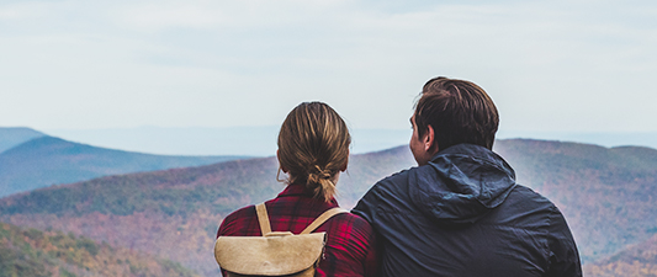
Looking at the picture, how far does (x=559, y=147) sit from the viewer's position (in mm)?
56408

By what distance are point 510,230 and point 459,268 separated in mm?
297

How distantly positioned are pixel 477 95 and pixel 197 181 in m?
44.3

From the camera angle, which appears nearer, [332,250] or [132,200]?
[332,250]

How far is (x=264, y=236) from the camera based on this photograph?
10.3 ft

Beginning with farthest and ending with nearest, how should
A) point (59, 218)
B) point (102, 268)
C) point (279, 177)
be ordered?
point (59, 218) > point (102, 268) > point (279, 177)

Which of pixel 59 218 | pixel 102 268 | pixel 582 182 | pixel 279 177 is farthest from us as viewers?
pixel 582 182

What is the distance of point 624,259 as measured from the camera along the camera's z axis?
33.2 m

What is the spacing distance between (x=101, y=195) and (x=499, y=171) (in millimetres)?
42245

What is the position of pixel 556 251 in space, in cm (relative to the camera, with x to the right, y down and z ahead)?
(108, 54, 330)

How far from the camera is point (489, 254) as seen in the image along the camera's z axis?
3175mm

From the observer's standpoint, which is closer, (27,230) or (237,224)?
(237,224)

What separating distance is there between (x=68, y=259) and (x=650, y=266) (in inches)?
947

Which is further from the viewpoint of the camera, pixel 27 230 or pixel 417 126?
pixel 27 230

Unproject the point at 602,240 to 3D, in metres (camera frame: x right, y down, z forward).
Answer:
(16.32, 6.09, 41.40)

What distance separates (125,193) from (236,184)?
7.03 m

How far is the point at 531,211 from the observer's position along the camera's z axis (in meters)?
3.23

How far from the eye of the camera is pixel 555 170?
51.4 meters

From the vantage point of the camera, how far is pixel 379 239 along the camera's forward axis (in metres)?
3.38

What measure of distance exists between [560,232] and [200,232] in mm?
35894

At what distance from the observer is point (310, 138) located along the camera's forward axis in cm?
325

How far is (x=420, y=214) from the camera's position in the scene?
3251 mm

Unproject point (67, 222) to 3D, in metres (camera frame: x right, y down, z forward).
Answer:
(-13.81, 4.48, 39.14)
